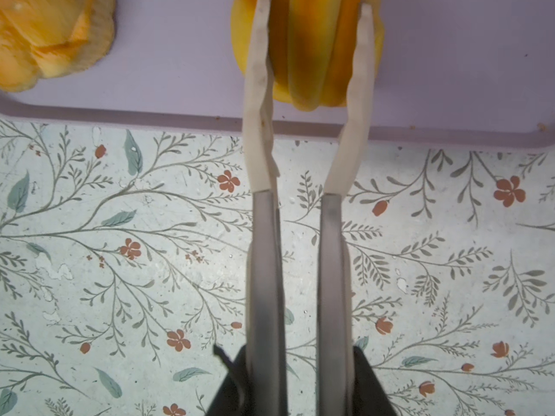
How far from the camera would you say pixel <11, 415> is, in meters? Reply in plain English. Looking through the camera, pixel <11, 415> is about 0.274 meters away.
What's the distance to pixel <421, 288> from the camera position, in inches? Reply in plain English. The camera sees pixel <421, 288> at a depth of 7.5 inches.
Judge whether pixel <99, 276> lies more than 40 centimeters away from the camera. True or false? false
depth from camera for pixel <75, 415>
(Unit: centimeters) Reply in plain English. Pixel <75, 415> is at a depth of 26.3 centimeters.
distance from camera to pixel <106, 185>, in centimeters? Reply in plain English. The estimated depth of pixel <106, 185> from the camera is 21.3 centimeters.
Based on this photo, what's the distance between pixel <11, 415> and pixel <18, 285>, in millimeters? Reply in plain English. Taking depth into account, pixel <11, 415> and pixel <18, 285> are 118 millimeters apart.
